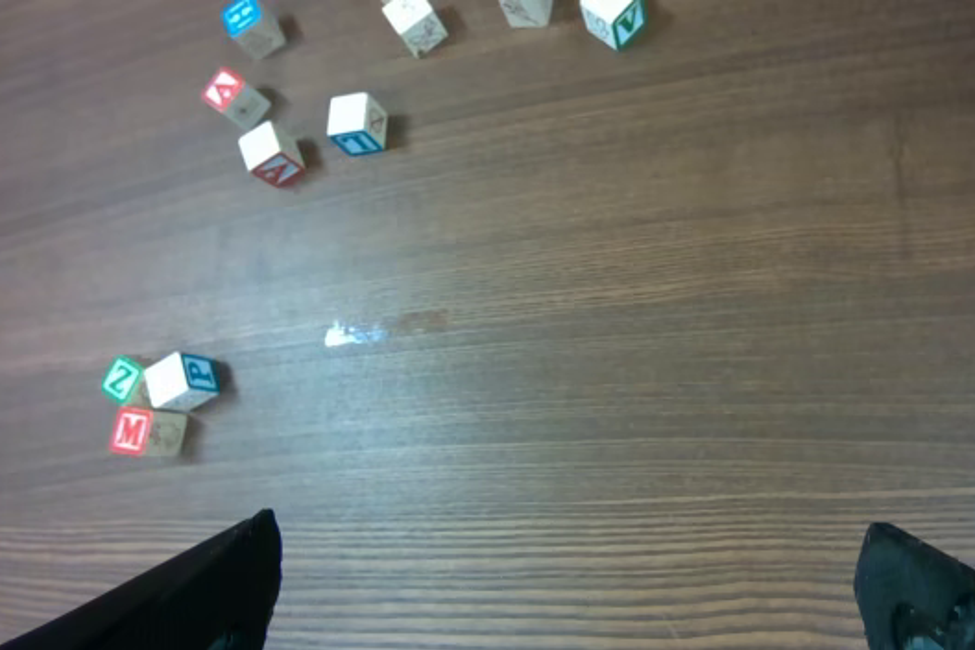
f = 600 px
(1) How much reach is still needed along the approach axis to get level with the green block @ 124,375? Give it in cm.
Solution: 29.2 centimetres.
(2) Relative to the gripper, is the green block @ 124,375 on the left?
Solution: Yep.
